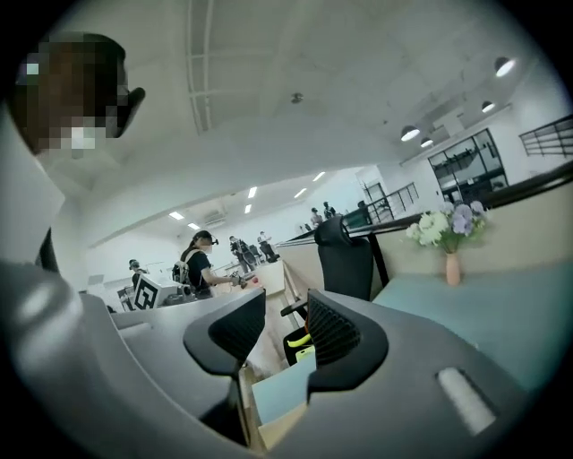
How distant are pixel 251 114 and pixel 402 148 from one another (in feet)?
18.969

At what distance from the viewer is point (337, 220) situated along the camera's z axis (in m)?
0.702

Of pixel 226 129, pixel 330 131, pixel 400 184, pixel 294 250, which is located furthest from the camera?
pixel 400 184

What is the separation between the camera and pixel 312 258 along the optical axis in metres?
1.304

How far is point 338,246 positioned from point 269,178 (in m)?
1.997

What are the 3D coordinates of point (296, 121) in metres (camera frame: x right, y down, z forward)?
(0.205, -2.173, 2.523)

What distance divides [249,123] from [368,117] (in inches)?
122.68

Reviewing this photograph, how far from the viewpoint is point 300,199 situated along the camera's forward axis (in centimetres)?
564.9

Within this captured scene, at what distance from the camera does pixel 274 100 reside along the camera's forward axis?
6.670 feet

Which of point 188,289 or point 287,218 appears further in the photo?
point 287,218

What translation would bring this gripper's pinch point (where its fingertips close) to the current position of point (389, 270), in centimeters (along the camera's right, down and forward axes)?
(55.7, 20.9, 48.8)

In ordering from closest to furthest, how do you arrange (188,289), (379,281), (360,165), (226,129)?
(188,289) < (379,281) < (226,129) < (360,165)

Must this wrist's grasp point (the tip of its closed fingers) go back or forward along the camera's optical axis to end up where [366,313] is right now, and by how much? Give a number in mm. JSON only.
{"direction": "back", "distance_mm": 49}

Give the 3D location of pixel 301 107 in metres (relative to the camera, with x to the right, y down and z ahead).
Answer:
(0.290, -2.386, 2.297)

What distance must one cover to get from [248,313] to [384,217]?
4812 millimetres

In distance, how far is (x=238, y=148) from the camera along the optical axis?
85.70 inches

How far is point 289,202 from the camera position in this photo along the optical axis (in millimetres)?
5625

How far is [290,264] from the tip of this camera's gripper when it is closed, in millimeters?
1831

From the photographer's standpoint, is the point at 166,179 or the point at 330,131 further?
the point at 330,131

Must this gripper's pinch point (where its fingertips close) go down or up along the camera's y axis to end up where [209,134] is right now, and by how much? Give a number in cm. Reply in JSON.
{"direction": "up", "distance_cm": 160.0}

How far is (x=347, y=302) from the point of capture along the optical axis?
2.87 inches

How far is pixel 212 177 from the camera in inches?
78.18

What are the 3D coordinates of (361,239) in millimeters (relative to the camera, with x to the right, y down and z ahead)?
(363, 90, 608)

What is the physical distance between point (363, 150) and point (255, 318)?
15.300 feet

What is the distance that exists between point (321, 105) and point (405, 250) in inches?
128.16

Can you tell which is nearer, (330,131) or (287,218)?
(330,131)

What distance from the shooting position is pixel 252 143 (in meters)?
2.272
